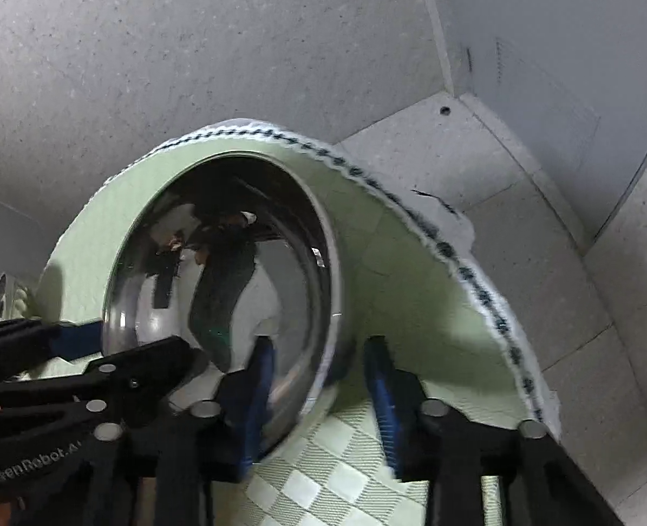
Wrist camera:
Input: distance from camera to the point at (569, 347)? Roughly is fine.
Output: 77 cm
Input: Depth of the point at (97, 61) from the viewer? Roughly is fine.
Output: 73 cm
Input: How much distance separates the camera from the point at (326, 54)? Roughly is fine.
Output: 100 cm
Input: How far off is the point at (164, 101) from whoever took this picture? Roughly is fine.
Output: 96 cm
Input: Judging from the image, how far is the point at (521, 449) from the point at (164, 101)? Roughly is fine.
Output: 123 cm
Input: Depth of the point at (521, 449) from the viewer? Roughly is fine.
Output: 6 cm
